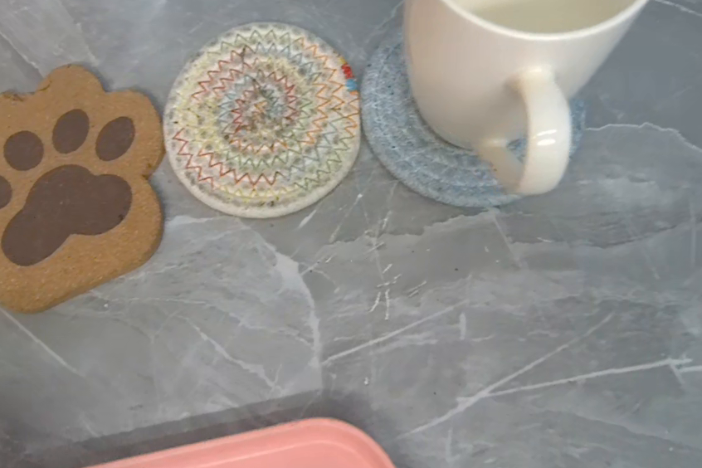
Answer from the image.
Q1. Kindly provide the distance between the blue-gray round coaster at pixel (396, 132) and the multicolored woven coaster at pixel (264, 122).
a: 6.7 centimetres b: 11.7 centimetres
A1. a

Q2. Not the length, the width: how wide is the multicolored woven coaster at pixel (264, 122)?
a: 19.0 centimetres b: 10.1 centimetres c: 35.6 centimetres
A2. b

